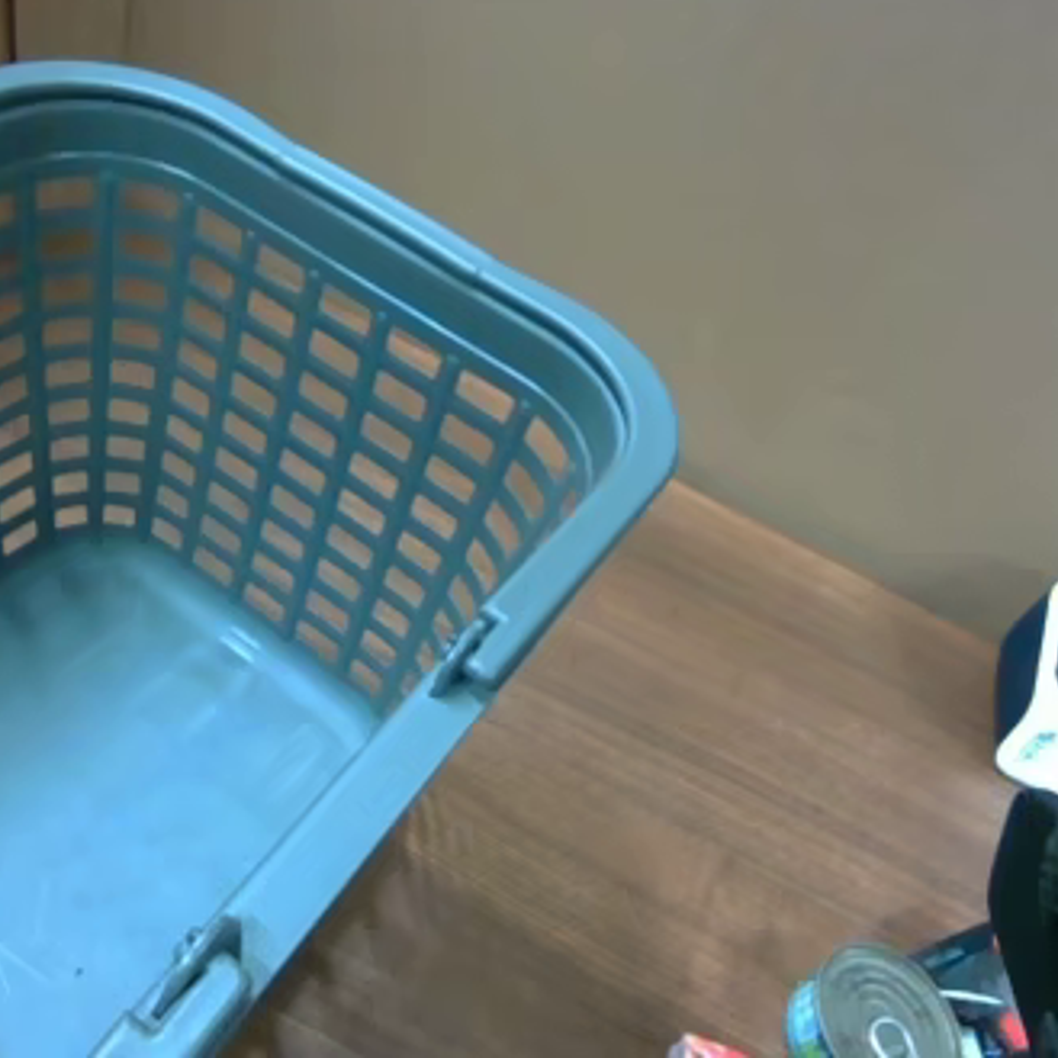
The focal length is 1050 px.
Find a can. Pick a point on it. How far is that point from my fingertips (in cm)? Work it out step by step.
Where the fingertips would meet: at (463, 850), depth ≈ 9.5 cm
Can: at (869, 1011), depth ≈ 49.0 cm
Ahead = object depth - fingertip depth = 49.0 - 9.5 = 39.5 cm
Right of the fingertips ≈ 18.9 cm
Down from the fingertips ≈ 21.7 cm
Total distance = sqrt(ahead^2 + right^2 + down^2) = sqrt(39.5^2 + 18.9^2 + 21.7^2) = 48.9 cm
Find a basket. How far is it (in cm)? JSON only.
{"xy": [46, 483], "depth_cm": 52.2}
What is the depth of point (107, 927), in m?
0.435
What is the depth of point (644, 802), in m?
0.580
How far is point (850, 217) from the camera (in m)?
0.649
